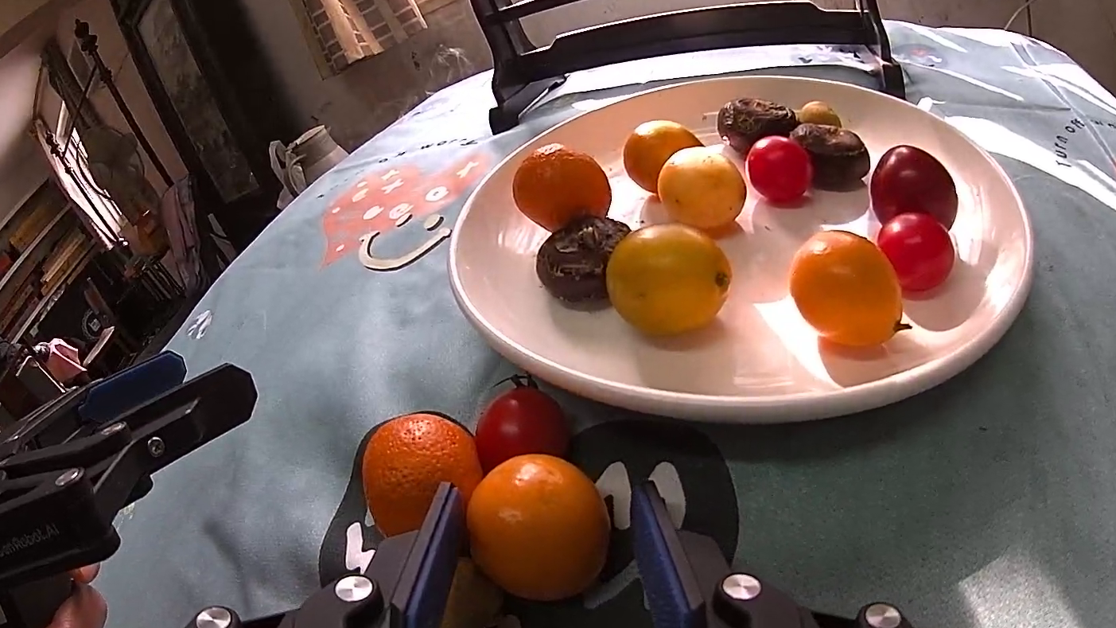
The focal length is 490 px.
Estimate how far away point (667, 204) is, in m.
0.193
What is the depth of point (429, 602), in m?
0.083
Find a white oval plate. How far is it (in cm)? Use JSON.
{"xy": [715, 402], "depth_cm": 10.8}
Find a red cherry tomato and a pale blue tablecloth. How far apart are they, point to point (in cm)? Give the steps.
Red cherry tomato: at (520, 423), depth ~ 14.2 cm
Pale blue tablecloth: at (914, 569), depth ~ 9.0 cm
Gap across the image ~ 10.5 cm
Depth gap = 14.2 - 9.0 = 5.2 cm
Total distance = sqrt(gap across the image**2 + depth gap**2) = sqrt(10.5**2 + 5.2**2) = 11.7 cm
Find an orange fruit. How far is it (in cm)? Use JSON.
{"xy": [538, 525], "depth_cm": 11.0}
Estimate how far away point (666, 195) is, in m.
0.190
